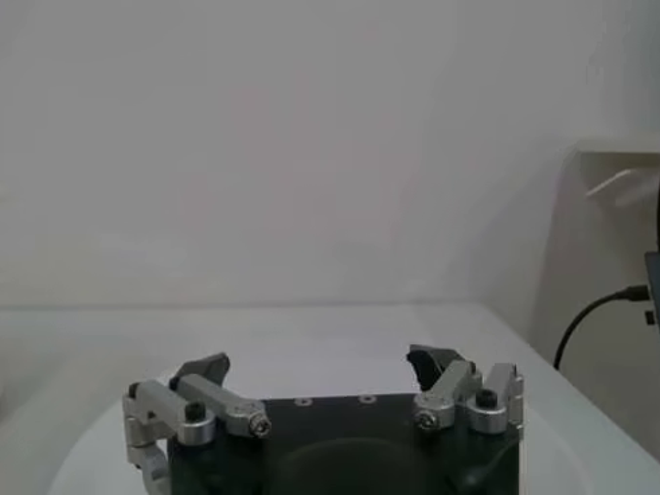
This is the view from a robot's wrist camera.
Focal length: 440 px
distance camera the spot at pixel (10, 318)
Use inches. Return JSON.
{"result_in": 22.3}

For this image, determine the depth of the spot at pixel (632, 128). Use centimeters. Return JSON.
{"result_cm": 60.4}

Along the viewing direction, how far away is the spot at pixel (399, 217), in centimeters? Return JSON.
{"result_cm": 60.7}

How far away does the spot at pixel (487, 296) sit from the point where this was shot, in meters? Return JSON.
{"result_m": 0.647}

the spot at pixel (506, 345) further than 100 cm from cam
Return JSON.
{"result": false}

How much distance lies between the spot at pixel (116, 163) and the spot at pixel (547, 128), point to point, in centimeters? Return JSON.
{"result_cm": 56.3}

